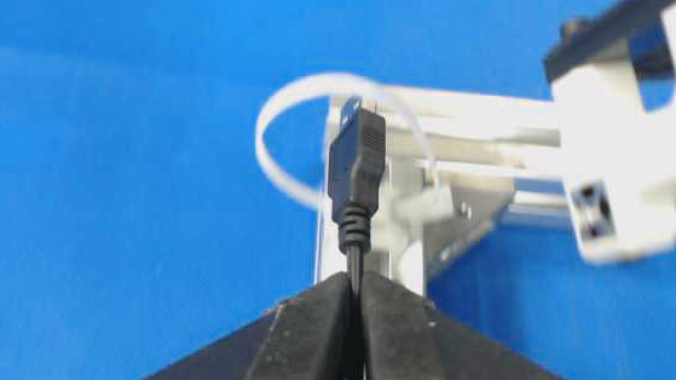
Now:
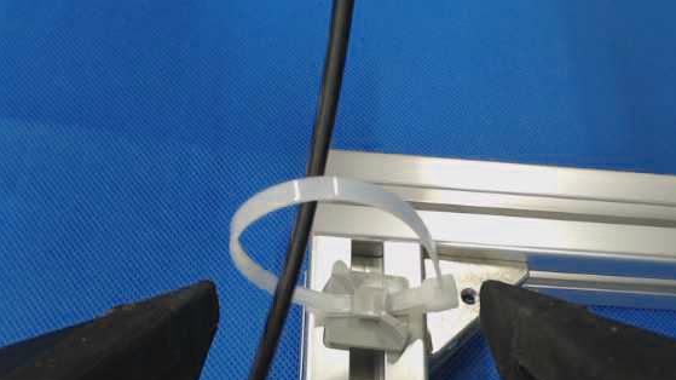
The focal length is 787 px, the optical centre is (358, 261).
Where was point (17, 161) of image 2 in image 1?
[65, 93]
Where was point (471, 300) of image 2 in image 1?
[465, 213]
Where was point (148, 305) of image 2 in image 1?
on the gripper
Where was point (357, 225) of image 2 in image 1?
hidden
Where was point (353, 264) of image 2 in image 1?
hidden
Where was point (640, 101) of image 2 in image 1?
hidden
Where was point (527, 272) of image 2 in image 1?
[513, 196]
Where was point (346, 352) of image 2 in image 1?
hidden
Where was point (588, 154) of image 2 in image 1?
hidden
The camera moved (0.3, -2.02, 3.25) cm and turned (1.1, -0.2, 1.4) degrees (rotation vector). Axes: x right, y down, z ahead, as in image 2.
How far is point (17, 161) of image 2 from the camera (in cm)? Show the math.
Match in image 1: (65, 93)
Lens distortion: small
With the camera's turn undone = (65, 93) rotated by (-1.1, 0.2, -1.4) degrees = (65, 116)
Disparity in x = 65 - 17 = 48 px
Pixels from centre = 65 - 358 = -293 px
Depth = (focal length * move right - pixels from centre * move ahead) / disparity = (787 * 0.3 - (-293) * 3.25) / 48 = (236.1 - (-952.25)) / 48 = 1188.35 / 48 = 24.8 cm
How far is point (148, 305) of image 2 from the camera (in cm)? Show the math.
Match in image 1: it moves with the camera, so can't triangulate
Depth ~ 13.4 cm
